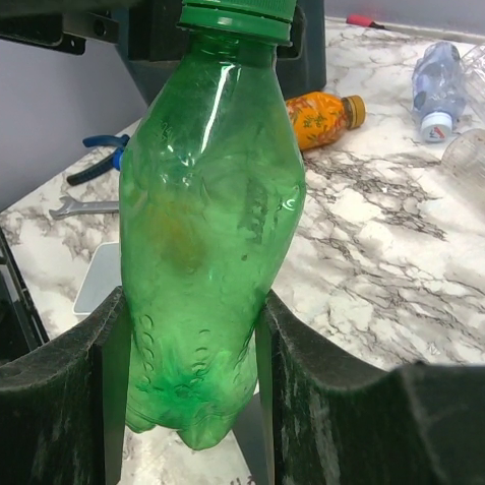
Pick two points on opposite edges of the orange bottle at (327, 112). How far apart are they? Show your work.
Physical size ≈ 6.3 cm
Edge pixels: (321, 92), (336, 140)
Apparent size = √((336 - 321)² + (140 - 92)²) = 50 px
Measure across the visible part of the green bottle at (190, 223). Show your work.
Physical size ≈ 5.1 cm
Edge pixels: (121, 223), (297, 223)
Apparent size = 297 - 121 = 176 px
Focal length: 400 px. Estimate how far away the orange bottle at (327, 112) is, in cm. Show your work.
Distance from the camera = focal length · physical size / apparent size = 400 · 6.3 / 50 = 50.4 cm
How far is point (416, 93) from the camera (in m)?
0.479
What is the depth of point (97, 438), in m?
0.090
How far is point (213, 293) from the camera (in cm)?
11.8
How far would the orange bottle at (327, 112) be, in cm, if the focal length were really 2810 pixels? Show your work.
Distance from the camera = focal length · physical size / apparent size = 2810 · 6.3 / 50 = 354.1 cm
